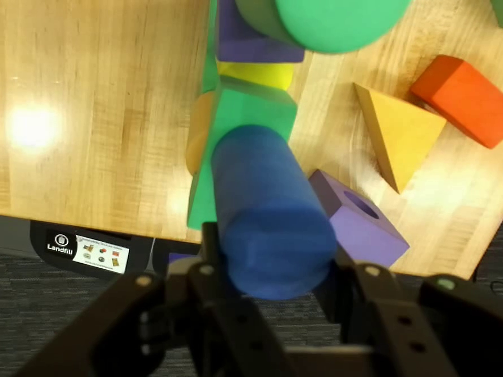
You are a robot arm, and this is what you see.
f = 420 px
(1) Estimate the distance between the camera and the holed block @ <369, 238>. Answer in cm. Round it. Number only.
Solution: 35
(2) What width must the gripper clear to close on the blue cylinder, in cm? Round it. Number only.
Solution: 4
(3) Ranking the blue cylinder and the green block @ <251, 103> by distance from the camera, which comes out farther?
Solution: green block
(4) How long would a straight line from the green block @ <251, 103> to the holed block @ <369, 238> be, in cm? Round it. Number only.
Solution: 21
